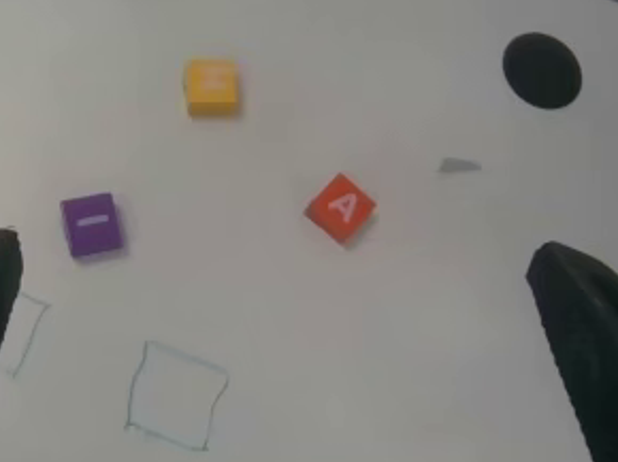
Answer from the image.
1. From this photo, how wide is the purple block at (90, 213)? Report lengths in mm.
It's about 28 millimeters across.
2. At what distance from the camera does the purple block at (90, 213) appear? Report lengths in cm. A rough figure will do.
Approximately 39 centimeters.
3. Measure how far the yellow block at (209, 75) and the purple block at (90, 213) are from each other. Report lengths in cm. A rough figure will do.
I'd say 11 centimeters.
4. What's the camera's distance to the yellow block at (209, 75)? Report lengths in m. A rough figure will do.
Looks like 0.42 meters.
